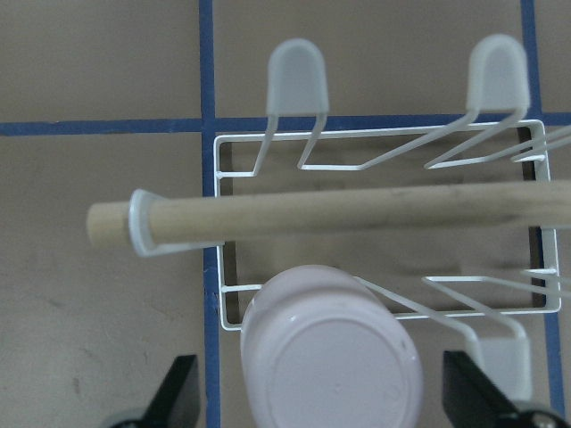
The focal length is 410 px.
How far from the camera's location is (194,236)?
117mm

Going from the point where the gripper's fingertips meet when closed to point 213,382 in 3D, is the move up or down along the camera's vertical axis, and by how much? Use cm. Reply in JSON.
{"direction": "down", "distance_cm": 5.8}

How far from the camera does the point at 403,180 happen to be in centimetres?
29.2

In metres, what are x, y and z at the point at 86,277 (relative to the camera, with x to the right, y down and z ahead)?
(-0.140, 0.044, 0.289)

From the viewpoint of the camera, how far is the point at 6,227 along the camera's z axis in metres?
0.291

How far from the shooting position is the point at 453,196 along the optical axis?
0.117m

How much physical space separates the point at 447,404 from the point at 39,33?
345 millimetres

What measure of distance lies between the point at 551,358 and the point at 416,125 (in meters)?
0.187

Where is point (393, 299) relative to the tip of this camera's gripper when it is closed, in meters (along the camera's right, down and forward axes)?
(0.062, 0.001, 0.127)

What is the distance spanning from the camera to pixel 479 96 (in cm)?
13.6

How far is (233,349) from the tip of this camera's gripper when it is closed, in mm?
140

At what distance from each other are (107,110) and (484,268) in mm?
289

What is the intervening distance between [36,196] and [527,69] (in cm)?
36.3

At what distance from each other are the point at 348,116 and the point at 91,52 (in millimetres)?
191

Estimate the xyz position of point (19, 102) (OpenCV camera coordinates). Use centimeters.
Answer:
(-19.3, -8.1, 29.7)

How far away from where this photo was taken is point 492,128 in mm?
291

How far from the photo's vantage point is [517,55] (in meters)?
0.133

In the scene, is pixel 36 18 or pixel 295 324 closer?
pixel 295 324

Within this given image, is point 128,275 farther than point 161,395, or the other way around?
point 128,275

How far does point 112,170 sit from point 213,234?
20.8cm

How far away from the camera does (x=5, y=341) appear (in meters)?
0.286

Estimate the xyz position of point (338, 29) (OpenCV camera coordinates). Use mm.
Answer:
(37, -133, 300)

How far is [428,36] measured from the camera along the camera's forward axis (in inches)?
11.80

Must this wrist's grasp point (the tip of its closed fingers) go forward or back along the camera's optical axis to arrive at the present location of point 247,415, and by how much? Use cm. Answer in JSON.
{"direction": "forward", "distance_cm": 12.3}

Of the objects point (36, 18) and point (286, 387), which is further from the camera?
point (36, 18)
